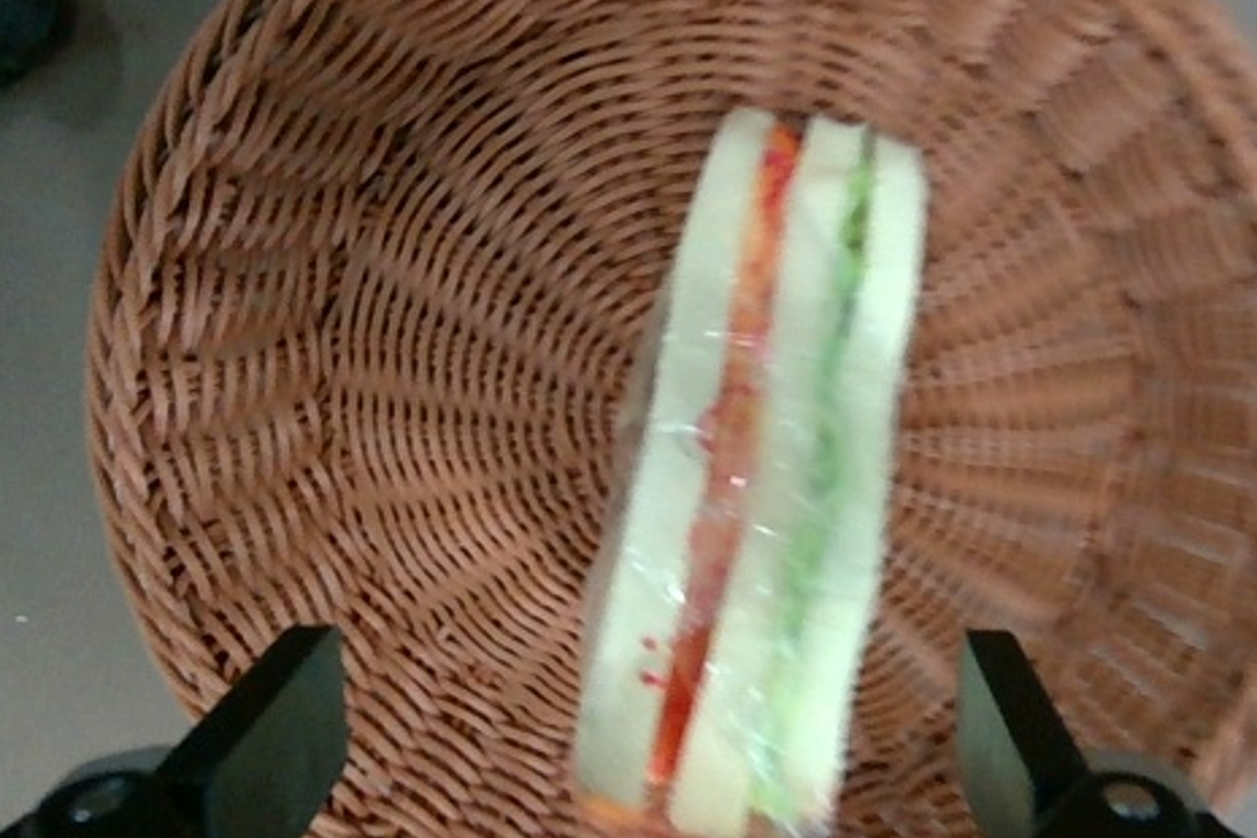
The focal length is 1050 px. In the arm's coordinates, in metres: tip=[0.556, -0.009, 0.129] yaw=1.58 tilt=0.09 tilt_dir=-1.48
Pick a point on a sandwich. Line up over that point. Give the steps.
Sandwich: pixel (760, 514)
Where the gripper would land: (686, 561)
Offset right in the picture ≈ 0.014 m
Offset up in the picture ≈ 0.007 m
Picture right, in the arm's axes = (cos(yaw), sin(yaw)) = (cos(1.58), sin(1.58)) = (-0.009, 1.000)
Picture up, in the arm's axes = (-sin(yaw), cos(yaw)) = (-1.000, -0.009)
Move = offset right · picture right + offset up · picture up = 0.014 · (-0.009, 1.000) + 0.007 · (-1.000, -0.009) = (-0.007, 0.014) m
Goal = tip + move = (0.556, -0.009) + (-0.007, 0.014) = (0.549, 0.005) m
Length of the move = √((-0.007)² + 0.014²) = 0.016 m
Lined up before the move (within 0.02 m)? 0.016 < 0.02, so yes
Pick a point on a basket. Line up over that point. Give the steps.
Basket: pixel (350, 187)
Where the gripper would land: (686, 561)
Offset right in the picture ≈ -0.096 m
Offset up in the picture ≈ 0.065 m
Picture right, in the arm's axes = (cos(yaw), sin(yaw)) = (cos(1.58), sin(1.58)) = (-0.009, 1.000)
Picture up, in the arm's axes = (-sin(yaw), cos(yaw)) = (-1.000, -0.009)
Move = offset right · picture right + offset up · picture up = -0.096 · (-0.009, 1.000) + 0.065 · (-1.000, -0.009) = (-0.064, -0.097) m
Goal = tip + move = (0.556, -0.009) + (-0.064, -0.097) = (0.492, -0.106) m
Length of the move = √((-0.064)² + (-0.097)²) = 0.116 m
Lined up before the move (within 0.02 m)? 0.116 ≥ 0.02, so no
